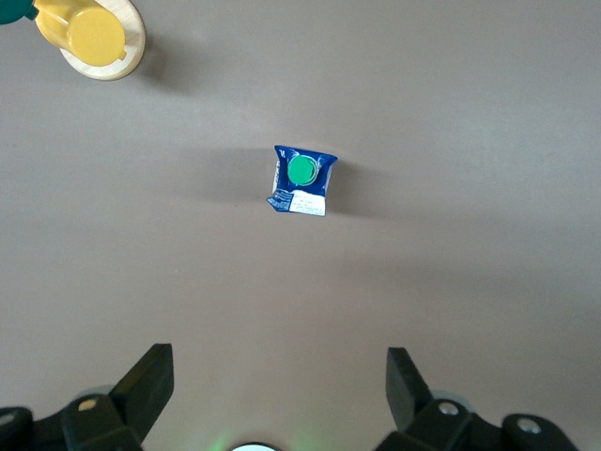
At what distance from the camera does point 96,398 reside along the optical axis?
10.8 cm

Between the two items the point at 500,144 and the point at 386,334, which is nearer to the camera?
the point at 500,144

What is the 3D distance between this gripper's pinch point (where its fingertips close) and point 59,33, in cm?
46.1

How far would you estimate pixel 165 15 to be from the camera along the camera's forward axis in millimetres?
549

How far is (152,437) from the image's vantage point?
27.42 inches

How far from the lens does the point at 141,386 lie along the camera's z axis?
0.12m

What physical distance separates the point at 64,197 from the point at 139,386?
60.6cm

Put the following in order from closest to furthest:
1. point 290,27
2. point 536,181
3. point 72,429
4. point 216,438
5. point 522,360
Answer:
point 72,429, point 290,27, point 536,181, point 522,360, point 216,438

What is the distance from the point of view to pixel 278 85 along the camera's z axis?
566mm

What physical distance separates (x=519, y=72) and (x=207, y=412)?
793 mm

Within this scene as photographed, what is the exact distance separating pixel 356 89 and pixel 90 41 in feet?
1.18

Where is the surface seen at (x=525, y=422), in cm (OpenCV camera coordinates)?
(6.0, 5.2, 9.7)

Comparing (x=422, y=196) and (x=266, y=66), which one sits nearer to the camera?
(x=266, y=66)

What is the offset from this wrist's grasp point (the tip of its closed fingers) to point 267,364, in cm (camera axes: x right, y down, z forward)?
(-5.6, 18.3, 49.7)

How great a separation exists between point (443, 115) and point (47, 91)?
629 millimetres

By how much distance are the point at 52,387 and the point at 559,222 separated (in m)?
0.95

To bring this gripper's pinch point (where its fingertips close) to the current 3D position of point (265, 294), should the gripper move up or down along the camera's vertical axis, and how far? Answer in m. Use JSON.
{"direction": "down", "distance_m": 0.051}

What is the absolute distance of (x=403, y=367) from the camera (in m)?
0.13

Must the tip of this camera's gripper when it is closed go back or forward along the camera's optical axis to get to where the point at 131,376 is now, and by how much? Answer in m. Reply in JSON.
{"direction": "back", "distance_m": 0.042}

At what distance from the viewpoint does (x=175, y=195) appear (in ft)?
1.98

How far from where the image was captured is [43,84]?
570 millimetres

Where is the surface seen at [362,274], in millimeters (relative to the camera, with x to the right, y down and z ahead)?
(102, 78, 625)

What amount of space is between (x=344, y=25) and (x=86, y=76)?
0.41 m

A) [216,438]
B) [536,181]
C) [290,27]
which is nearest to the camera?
[290,27]

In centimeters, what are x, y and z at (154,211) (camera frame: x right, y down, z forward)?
(-25.0, -3.0, 60.9)

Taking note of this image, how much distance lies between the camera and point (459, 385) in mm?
663

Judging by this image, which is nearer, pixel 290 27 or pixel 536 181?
pixel 290 27
